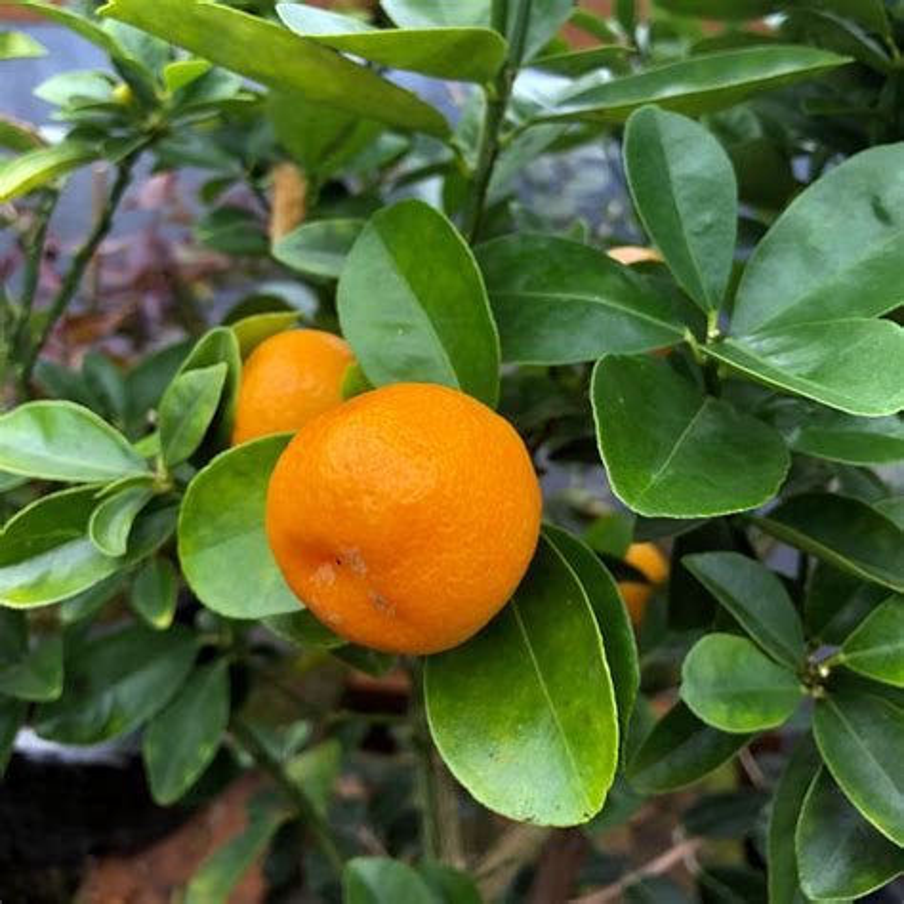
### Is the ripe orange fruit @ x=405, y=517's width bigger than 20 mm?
yes

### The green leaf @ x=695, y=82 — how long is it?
54 mm

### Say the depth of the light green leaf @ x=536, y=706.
237 mm

